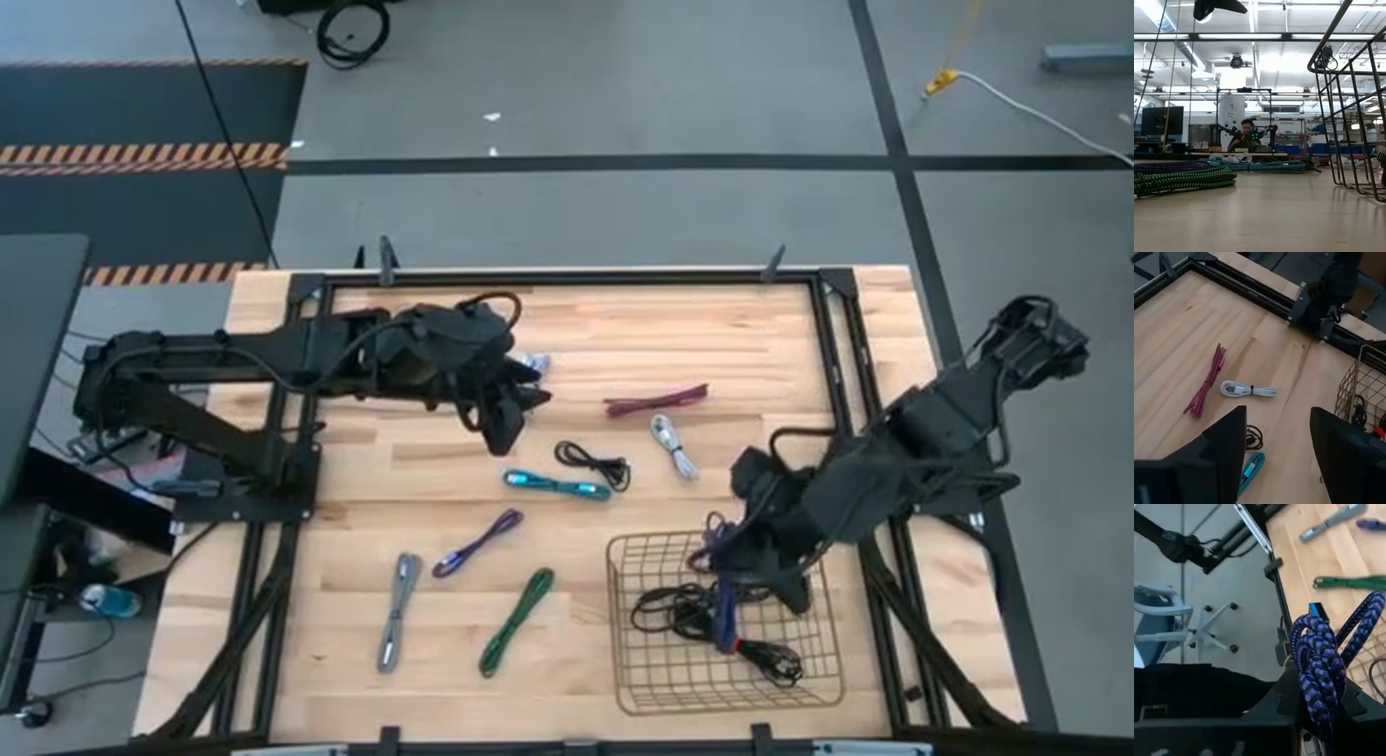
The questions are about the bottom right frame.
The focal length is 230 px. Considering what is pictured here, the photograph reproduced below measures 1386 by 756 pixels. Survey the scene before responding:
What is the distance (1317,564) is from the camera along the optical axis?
511mm

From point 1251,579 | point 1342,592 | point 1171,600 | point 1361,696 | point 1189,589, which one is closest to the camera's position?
point 1361,696

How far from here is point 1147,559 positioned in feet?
13.317

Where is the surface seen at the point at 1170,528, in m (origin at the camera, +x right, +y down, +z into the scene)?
(-1.343, -1.547, 3.650)

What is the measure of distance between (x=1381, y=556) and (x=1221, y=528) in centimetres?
252.2

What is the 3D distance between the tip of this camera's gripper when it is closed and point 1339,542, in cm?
45.9

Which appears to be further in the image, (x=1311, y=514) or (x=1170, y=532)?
(x=1170, y=532)

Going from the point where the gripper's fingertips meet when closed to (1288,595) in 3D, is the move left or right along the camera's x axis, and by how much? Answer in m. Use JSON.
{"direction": "right", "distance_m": 0.048}

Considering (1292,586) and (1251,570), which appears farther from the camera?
(1251,570)

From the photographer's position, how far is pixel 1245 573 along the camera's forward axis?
6.839 ft

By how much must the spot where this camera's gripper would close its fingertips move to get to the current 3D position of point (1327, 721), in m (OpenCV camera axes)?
(-0.004, 0.008, -0.042)

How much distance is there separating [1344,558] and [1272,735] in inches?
19.51

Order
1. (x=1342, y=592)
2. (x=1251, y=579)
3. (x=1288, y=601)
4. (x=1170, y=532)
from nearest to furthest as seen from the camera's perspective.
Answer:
(x=1342, y=592), (x=1288, y=601), (x=1170, y=532), (x=1251, y=579)

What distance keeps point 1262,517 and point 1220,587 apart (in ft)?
5.540

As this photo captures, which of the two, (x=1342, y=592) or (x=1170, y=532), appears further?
(x=1170, y=532)

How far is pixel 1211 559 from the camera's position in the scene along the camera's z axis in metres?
0.792

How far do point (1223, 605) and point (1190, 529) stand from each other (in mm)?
1627

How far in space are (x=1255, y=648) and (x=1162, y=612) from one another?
2.217 ft

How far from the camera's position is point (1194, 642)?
2182 mm

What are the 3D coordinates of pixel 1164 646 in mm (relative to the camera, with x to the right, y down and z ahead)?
(-657, 115, 1673)

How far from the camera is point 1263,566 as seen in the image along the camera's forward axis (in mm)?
1937

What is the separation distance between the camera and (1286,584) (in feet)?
1.845

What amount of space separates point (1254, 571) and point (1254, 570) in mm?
15

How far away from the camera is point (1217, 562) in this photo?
804mm

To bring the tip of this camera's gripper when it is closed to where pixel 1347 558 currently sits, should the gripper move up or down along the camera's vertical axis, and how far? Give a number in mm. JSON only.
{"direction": "up", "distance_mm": 171}

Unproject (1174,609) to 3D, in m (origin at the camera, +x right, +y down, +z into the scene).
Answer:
(-0.557, -0.137, 1.589)

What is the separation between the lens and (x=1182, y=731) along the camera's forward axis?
0.037 meters
